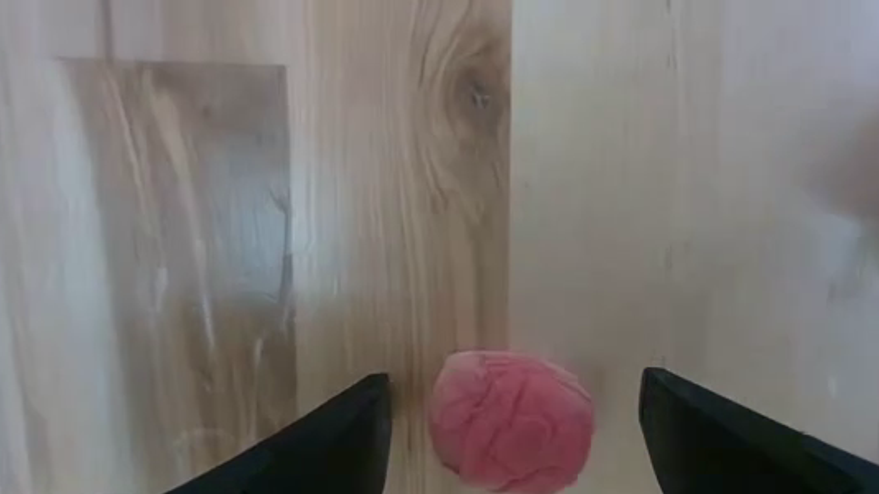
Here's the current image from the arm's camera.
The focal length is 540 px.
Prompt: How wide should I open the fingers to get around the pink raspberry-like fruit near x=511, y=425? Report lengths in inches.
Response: Roughly 1.2 inches

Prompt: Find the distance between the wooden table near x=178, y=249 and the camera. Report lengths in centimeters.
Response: Roughly 10.5 centimeters

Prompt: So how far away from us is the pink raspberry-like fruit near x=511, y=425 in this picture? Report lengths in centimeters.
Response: Roughly 9.4 centimeters

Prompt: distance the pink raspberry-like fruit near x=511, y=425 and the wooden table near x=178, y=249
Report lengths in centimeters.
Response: Roughly 7.3 centimeters

